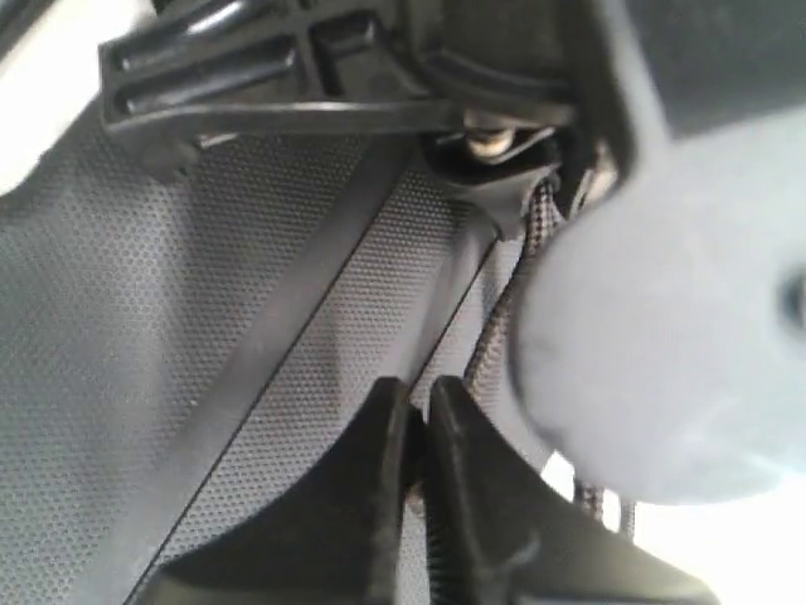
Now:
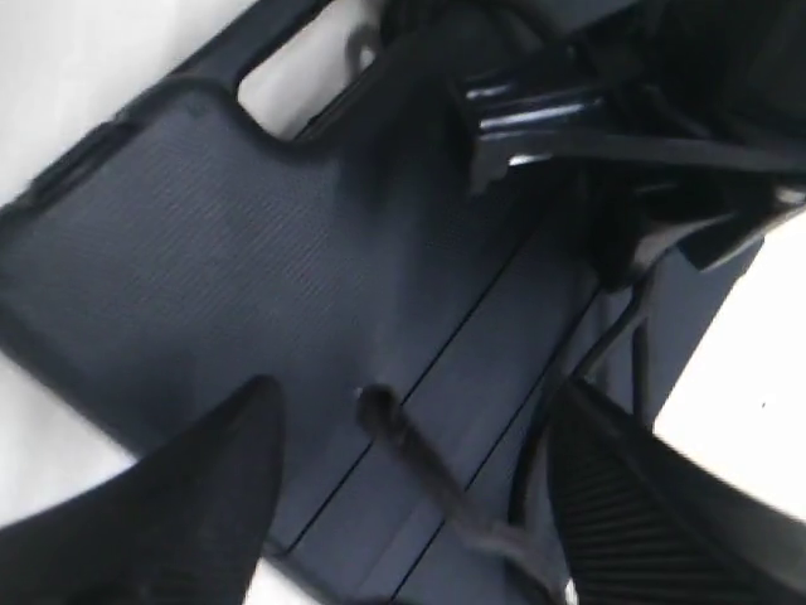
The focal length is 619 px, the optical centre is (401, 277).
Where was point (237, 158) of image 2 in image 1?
out of view
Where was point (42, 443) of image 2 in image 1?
out of view
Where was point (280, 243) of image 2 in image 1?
out of view
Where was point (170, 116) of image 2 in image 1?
out of view
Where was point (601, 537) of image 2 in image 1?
on the gripper
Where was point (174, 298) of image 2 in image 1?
out of view
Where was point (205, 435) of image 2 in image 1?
on the gripper
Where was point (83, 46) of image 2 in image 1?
out of view
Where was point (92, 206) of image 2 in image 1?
out of view
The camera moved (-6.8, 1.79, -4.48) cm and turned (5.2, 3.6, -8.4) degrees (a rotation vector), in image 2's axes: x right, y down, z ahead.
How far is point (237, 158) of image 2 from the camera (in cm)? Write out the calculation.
Same point in image 1: out of view, so can't triangulate
Depth: about 16.3 cm
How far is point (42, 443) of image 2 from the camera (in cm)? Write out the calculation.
Same point in image 1: out of view, so can't triangulate
Depth: about 18.7 cm
